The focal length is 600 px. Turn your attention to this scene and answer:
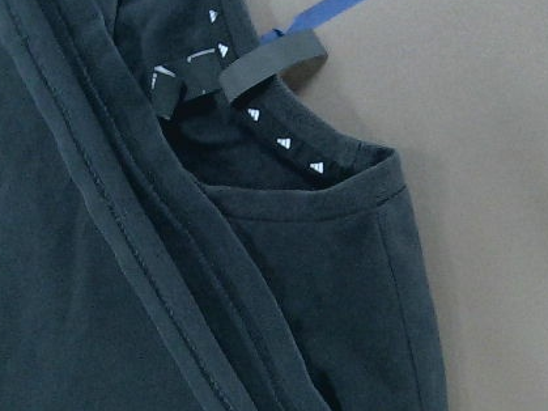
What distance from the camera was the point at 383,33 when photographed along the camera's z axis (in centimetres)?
27.7

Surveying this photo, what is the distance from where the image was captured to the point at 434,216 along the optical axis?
270mm

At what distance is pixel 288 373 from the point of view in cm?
27.8

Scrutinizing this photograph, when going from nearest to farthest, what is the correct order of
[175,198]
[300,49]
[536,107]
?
[536,107]
[300,49]
[175,198]

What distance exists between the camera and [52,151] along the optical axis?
327mm

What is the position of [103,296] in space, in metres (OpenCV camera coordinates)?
(-0.089, 0.048, 0.314)

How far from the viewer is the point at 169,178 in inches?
11.96

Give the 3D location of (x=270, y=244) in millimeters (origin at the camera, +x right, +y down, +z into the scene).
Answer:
(-2, 19, 290)

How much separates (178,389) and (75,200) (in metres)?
0.11

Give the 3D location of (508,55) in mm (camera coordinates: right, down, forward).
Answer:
(100, -64, 262)

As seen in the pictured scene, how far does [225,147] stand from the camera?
0.30m

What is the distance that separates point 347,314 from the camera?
0.27 m

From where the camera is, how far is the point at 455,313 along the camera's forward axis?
266 mm

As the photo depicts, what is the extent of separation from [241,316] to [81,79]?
0.15 metres

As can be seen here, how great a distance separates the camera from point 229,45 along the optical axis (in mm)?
298

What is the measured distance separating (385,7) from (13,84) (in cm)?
20.4

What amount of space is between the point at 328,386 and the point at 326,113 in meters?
0.13

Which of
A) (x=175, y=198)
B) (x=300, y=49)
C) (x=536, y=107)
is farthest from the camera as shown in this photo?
(x=175, y=198)

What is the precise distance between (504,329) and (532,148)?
77mm

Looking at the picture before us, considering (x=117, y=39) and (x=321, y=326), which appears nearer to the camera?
(x=321, y=326)

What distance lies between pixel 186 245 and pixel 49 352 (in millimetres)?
99

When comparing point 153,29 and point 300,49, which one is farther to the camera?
point 153,29

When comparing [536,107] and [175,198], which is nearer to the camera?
[536,107]
